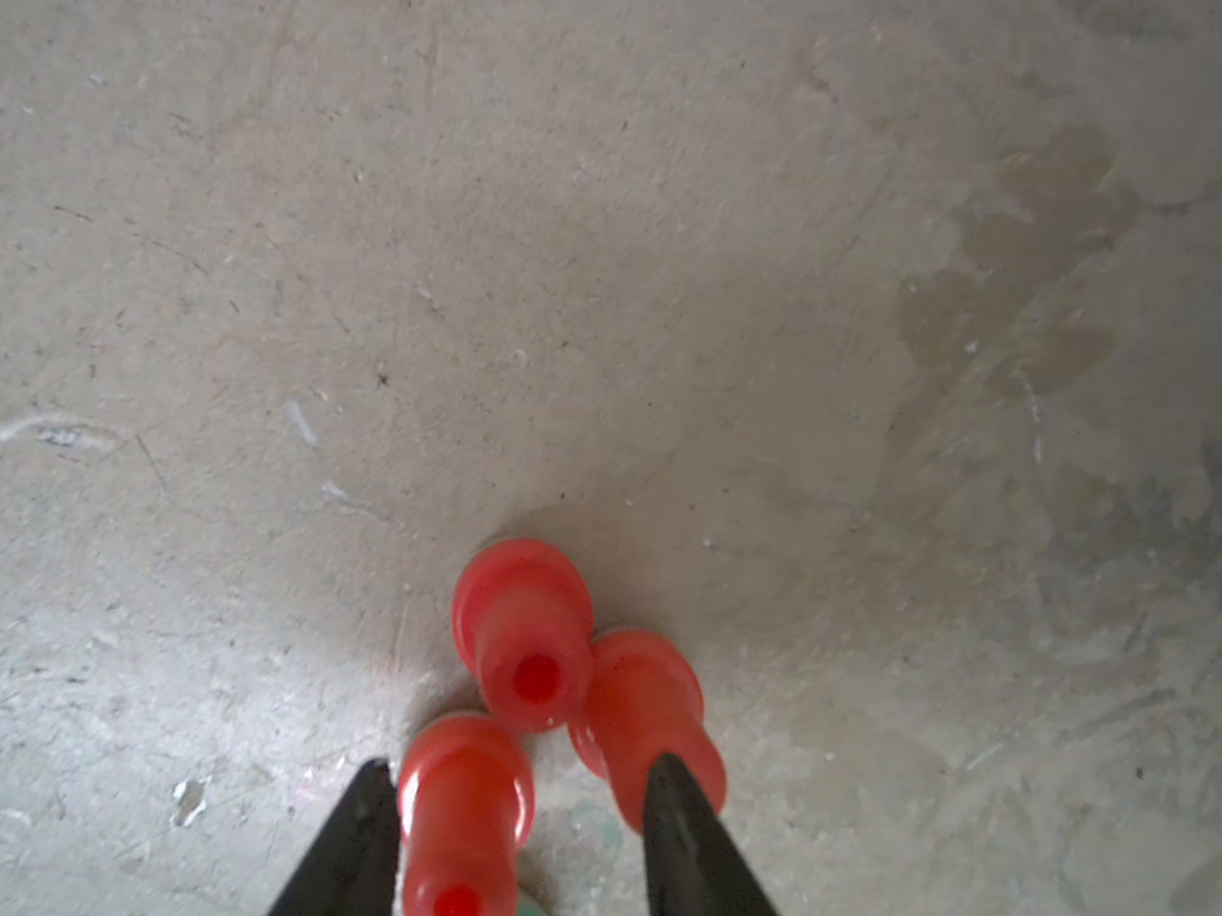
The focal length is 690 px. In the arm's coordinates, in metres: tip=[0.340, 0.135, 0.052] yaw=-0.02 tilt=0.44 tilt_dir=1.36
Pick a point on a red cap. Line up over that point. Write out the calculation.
Red cap: pixel (524, 610)
Where the gripper would land: (501, 671)
Error right in the image: about 0.003 m
Error up in the image: about 0.019 m
Image right, in the arm's axes = (cos(yaw), sin(yaw)) = (cos(-0.02), sin(-0.02)) = (1.000, -0.020)
Image up, in the arm's axes = (-sin(yaw), cos(yaw)) = (0.020, 1.000)
Move = error right * image right + error up * image up = 0.003 * (1.000, -0.020) + 0.019 * (0.020, 1.000) = (0.003, 0.019) m
New position = tip + move = (0.340, 0.135) + (0.003, 0.019) = (0.343, 0.154) m
Length of the move = sqrt(0.003^2 + 0.019^2) = 0.019 m
Lined up already (within 0.02 m)? 0.019 < 0.02, so yes
